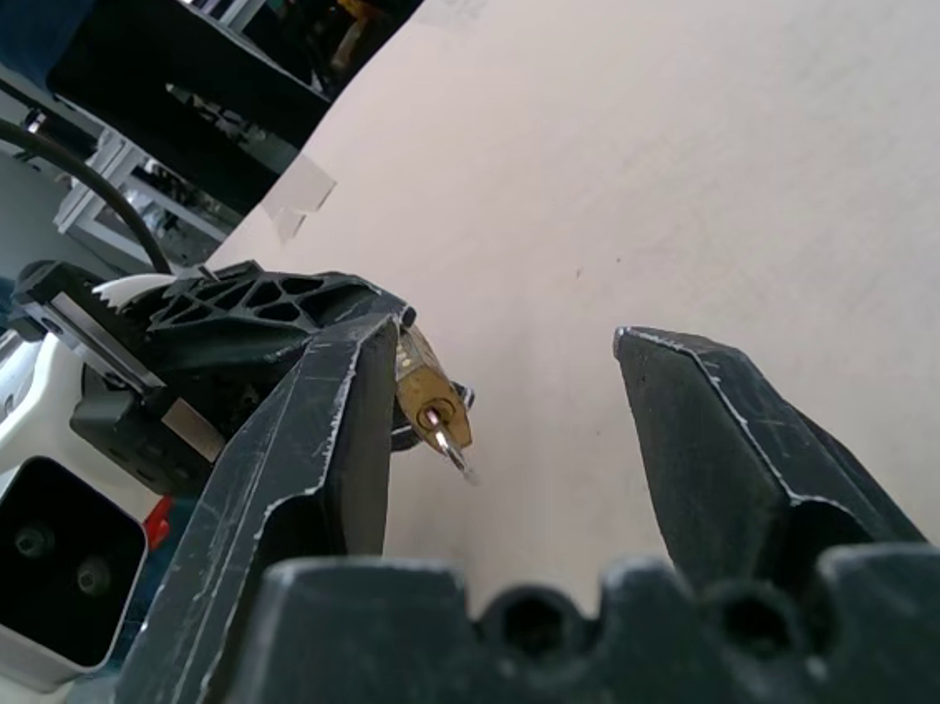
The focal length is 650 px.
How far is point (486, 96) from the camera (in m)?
0.385
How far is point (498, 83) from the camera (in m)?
0.384
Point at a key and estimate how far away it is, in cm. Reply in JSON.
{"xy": [433, 406], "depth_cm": 12.9}
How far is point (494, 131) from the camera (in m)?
0.355
